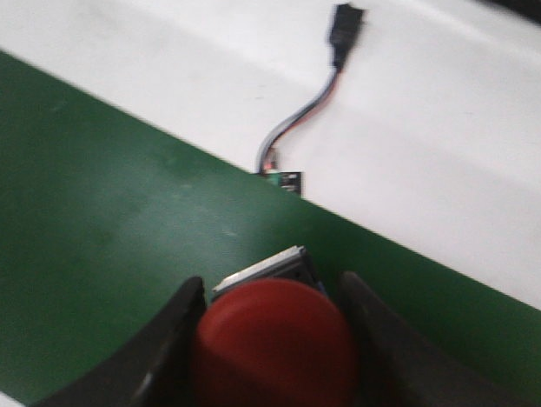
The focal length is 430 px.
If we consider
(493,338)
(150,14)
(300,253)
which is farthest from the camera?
(150,14)

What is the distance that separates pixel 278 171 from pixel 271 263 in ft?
0.456

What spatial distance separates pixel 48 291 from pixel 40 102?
97mm

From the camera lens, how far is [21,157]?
0.222m

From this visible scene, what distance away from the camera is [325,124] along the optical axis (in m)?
0.284

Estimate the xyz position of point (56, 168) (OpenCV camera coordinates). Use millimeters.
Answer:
(-110, -18, 220)

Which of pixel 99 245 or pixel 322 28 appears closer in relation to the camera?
pixel 99 245

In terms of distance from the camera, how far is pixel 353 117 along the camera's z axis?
0.931ft

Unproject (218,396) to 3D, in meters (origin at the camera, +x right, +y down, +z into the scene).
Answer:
(-0.010, 0.038, 0.085)

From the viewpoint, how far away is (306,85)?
28.7cm

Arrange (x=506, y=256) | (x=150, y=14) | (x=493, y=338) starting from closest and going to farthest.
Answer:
(x=493, y=338), (x=506, y=256), (x=150, y=14)

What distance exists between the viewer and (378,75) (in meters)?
0.286

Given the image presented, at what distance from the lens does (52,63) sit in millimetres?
293

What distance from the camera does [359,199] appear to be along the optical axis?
0.278 metres

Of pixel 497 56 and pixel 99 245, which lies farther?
pixel 497 56

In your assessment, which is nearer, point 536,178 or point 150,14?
point 536,178

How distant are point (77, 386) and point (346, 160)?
0.769 feet

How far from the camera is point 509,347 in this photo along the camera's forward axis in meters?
0.201

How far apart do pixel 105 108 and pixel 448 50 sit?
0.722ft

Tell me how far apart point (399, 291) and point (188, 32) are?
217 mm

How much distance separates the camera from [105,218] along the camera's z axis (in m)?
0.217

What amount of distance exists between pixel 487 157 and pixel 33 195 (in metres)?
0.268

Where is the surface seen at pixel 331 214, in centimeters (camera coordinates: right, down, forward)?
(3.0, 0.5, 20.9)
